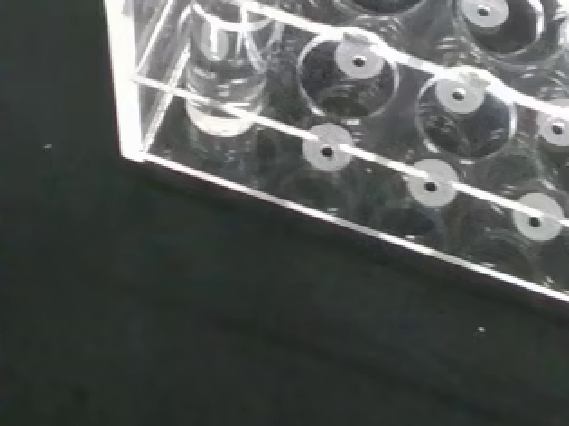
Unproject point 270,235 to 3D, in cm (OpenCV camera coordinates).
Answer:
(-0.3, 0.5, 23.6)

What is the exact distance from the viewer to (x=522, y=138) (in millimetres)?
212

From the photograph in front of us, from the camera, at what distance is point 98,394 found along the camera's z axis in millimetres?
220

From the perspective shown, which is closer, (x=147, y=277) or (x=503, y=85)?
(x=503, y=85)

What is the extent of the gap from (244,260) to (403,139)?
0.045 metres

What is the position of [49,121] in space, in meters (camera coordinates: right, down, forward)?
(-0.051, -0.020, 0.243)

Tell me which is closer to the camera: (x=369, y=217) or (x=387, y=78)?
(x=387, y=78)

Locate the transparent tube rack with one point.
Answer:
[537,96]

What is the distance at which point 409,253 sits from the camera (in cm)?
23.7

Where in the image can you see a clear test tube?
(228, 8)

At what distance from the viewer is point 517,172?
0.210 meters

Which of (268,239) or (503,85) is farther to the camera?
(268,239)

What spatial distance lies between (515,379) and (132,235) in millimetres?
85

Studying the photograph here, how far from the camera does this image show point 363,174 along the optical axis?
242mm

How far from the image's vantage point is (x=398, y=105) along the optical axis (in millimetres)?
214

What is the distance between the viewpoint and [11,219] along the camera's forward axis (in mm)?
232

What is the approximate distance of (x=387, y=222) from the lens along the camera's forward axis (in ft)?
0.782

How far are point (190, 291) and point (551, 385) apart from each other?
0.254 feet

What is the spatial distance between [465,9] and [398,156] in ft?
0.104
